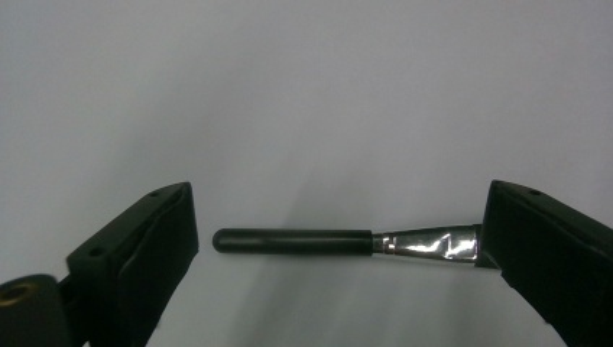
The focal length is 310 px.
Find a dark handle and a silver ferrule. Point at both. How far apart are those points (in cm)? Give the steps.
Dark handle: at (260, 242), depth ≈ 14.5 cm
Silver ferrule: at (440, 243), depth ≈ 14.4 cm
Gap in the image plane ≈ 8.3 cm
Depth gap = 14.5 − 14.4 = 0.1 cm
Total distance = √(gap in the image plane² + depth gap²) = √(8.3² + 0.1²) = 8.3 cm
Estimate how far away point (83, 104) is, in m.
0.190
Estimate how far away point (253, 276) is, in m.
0.150
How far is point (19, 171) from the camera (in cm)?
17.9
